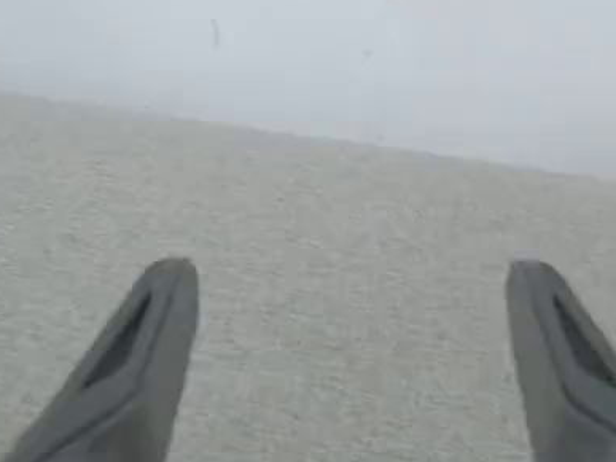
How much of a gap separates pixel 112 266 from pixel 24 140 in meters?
0.121

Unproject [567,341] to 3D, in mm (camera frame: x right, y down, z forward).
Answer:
(32, 14, 94)

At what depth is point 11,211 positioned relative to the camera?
337 millimetres

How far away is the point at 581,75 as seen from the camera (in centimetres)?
50.6

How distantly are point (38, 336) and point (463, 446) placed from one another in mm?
147

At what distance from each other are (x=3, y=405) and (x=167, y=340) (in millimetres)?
176

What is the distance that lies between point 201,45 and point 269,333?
0.324 meters

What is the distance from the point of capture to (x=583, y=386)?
0.087 meters

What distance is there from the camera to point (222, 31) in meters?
0.544

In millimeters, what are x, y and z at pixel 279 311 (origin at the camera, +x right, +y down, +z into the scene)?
(-11, 30, 294)

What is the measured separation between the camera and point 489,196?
37.7cm

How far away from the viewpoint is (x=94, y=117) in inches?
16.71

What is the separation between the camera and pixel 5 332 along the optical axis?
275 mm

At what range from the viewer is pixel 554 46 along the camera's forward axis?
49.8 centimetres

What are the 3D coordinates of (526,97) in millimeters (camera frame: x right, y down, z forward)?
(150, -91, 525)

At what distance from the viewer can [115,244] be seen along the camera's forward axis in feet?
1.054
